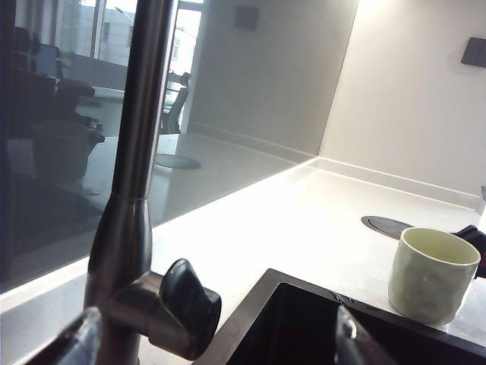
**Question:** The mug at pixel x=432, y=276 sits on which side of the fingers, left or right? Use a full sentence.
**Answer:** Measured against the claw, the mug at pixel x=432, y=276 lies right.

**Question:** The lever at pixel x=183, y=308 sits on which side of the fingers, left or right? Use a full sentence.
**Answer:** Measured against the claw, the lever at pixel x=183, y=308 lies left.

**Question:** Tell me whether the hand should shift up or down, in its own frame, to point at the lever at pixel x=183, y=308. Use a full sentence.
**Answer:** In the gripper frame, pointing straight at the lever at pixel x=183, y=308 requires the gripper to move down.

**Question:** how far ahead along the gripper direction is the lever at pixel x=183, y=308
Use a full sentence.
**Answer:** Depth-wise, along the approach, the lever at pixel x=183, y=308 lies in front of the fingers by 2.2 in.

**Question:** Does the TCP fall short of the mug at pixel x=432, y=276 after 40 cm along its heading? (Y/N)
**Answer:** N.

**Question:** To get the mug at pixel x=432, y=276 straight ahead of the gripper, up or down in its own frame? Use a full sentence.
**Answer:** To aim directly at the mug at pixel x=432, y=276, the end effector must shift, in its own frame, down.

